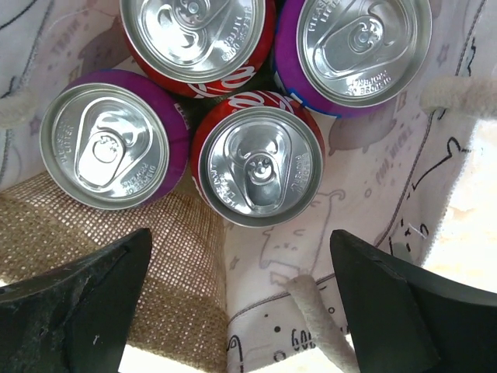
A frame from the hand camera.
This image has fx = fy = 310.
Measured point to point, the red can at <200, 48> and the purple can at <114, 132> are 4.9 cm apart.
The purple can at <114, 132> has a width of 6.1 cm.
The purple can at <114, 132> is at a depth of 12.6 cm.
